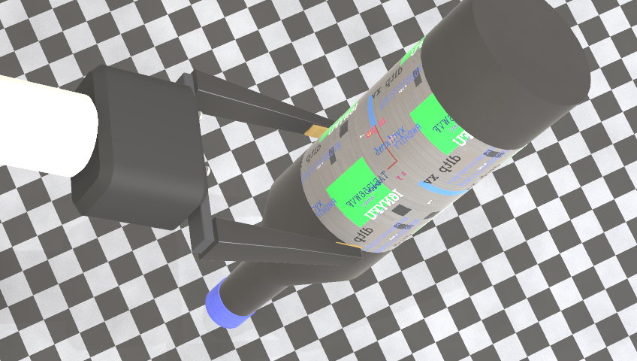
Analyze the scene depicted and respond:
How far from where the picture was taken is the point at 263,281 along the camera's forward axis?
0.713 metres

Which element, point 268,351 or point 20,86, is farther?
point 268,351

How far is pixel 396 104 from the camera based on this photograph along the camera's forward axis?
1.918ft

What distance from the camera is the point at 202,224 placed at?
579 mm

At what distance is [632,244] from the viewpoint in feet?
2.682

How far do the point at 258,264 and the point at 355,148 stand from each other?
13.3 cm

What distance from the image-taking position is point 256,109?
646 mm

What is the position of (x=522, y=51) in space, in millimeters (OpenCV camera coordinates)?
(98, -62, 554)

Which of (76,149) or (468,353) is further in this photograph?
(468,353)

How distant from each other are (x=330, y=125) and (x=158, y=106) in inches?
5.01

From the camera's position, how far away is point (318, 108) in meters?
0.815

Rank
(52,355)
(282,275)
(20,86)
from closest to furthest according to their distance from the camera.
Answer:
(20,86) → (282,275) → (52,355)

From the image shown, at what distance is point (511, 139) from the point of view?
0.568 metres

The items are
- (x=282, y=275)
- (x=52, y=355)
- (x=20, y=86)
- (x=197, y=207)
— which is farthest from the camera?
(x=52, y=355)

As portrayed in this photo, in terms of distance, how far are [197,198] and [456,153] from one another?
0.427 feet

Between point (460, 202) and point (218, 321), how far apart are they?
191 mm

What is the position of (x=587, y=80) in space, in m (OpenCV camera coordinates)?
(0.134, -0.050, 0.576)

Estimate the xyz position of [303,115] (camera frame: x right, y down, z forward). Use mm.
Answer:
(-8, -37, 665)

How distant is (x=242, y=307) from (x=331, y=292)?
7.9cm

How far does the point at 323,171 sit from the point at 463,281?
0.697ft

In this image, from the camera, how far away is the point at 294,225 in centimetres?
65.0

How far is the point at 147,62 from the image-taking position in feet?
2.658

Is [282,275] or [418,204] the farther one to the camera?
[282,275]
